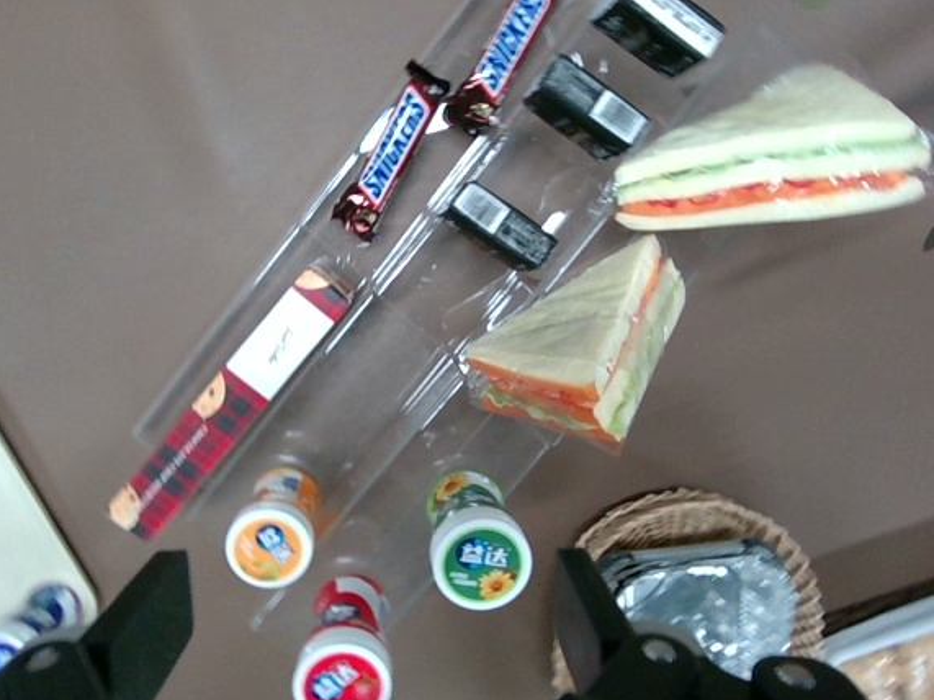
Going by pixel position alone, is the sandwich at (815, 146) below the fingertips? No.
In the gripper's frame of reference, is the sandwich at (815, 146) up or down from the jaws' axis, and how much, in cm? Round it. Jog 13 cm up.
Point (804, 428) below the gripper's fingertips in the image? No.
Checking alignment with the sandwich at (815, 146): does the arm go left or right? My answer: right.
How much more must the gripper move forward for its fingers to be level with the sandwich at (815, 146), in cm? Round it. About 18 cm along the axis.
